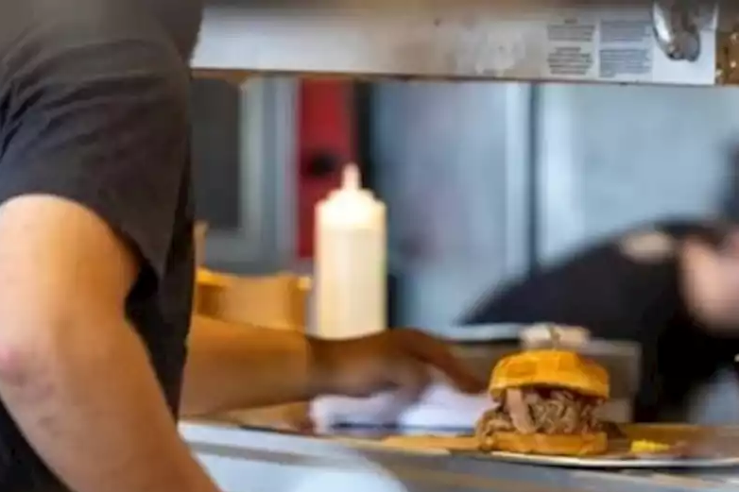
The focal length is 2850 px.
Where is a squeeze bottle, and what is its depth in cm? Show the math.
Pixel: (349, 262)
Opposite edges: (348, 336), (352, 164)
Apparent span = √((352 - 348)² + (336 - 164)²) = 172 px
Actual span ≈ 22.1 cm
Depth = focal length × actual span / apparent span = 2850 × 22.1 / 172 = 366.2 cm
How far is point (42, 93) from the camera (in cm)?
210.7
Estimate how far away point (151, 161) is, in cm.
210.3
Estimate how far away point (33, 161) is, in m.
2.09
